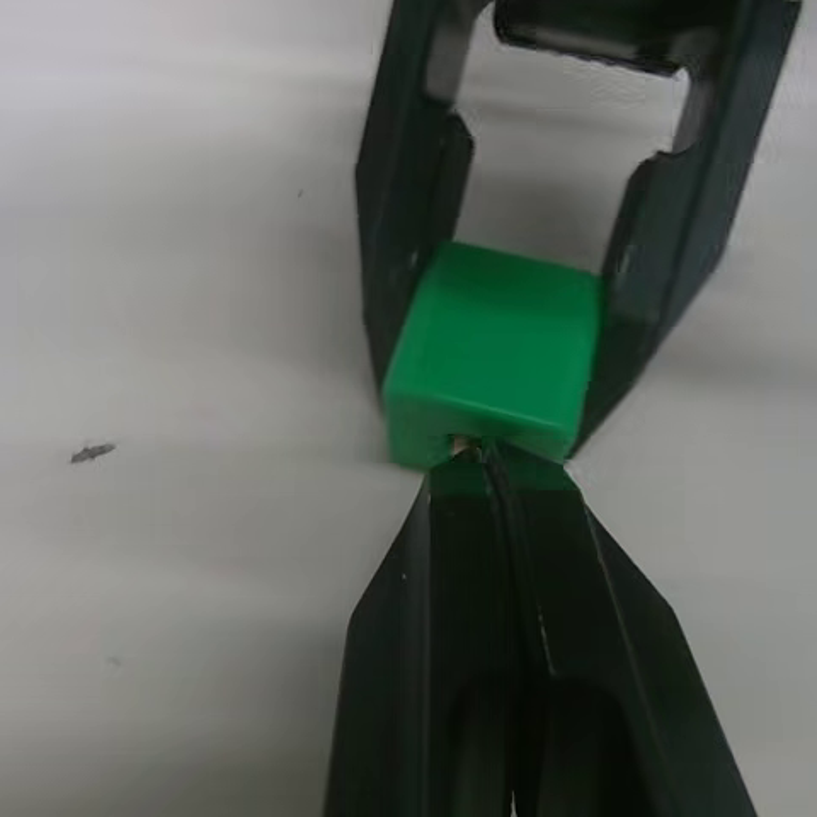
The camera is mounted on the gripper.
### is the lime green block at column 492, row 356 thinner than 1 cm across
[a] No
[b] Yes
[a] No

